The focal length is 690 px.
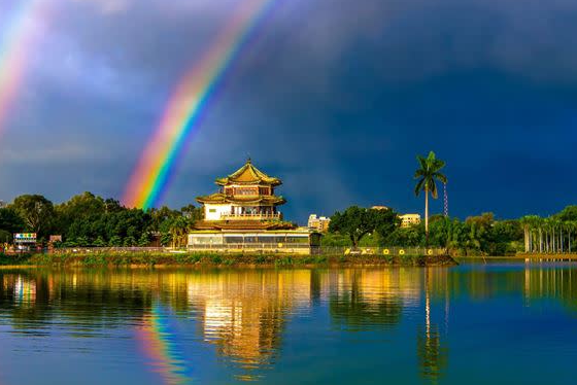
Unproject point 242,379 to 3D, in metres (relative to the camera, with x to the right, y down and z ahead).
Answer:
(-0.99, 4.04, 14.83)

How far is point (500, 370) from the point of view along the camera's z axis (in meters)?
16.4

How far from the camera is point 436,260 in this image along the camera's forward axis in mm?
76795

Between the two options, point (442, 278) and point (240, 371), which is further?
point (442, 278)

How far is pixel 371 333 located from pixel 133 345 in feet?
24.6

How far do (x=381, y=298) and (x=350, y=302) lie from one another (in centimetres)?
275

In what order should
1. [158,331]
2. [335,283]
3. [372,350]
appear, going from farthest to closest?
[335,283]
[158,331]
[372,350]

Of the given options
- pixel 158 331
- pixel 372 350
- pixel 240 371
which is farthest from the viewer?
pixel 158 331

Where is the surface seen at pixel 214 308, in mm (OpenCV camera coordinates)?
(-3173, 4997, 29599)

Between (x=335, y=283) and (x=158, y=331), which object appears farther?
(x=335, y=283)

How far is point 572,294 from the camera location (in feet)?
125

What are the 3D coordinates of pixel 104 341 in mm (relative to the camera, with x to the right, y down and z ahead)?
(-5385, 4365, 19987)

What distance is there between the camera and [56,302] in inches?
1298

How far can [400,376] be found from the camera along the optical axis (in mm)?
15366

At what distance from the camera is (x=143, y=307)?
30.2m

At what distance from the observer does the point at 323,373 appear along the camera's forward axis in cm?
1566

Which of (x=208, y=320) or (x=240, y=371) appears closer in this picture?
(x=240, y=371)

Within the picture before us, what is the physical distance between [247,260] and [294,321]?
47909 millimetres

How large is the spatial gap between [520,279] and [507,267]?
2618 cm

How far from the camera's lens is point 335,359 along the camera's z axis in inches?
682

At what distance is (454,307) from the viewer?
3054 centimetres

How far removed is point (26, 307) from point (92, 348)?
13.2 m

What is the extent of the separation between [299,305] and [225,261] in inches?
1636
